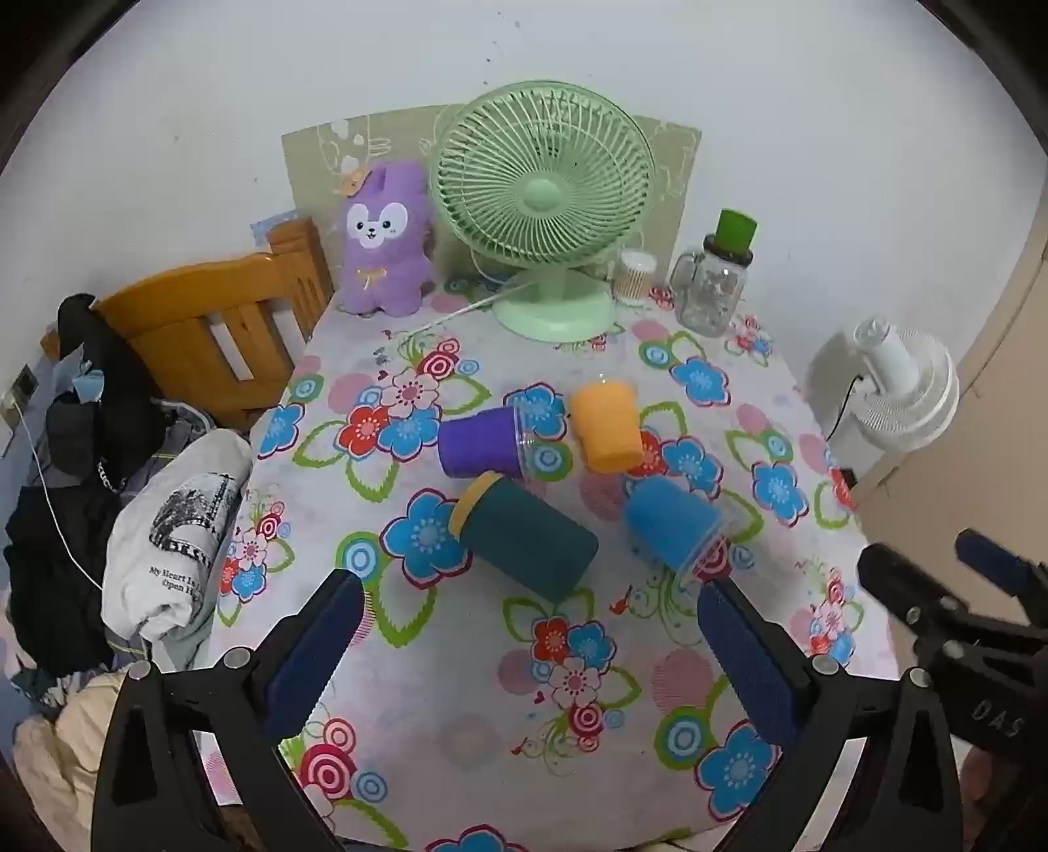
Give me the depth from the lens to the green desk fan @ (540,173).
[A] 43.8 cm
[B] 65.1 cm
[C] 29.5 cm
[C] 29.5 cm
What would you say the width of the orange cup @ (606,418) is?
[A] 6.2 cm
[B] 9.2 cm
[A] 6.2 cm
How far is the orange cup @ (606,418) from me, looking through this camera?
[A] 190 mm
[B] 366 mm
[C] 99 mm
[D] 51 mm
[B] 366 mm
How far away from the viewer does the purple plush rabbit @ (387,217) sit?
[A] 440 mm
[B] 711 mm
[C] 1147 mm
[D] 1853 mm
[A] 440 mm
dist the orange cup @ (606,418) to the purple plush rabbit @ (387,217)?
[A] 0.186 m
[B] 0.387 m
[B] 0.387 m
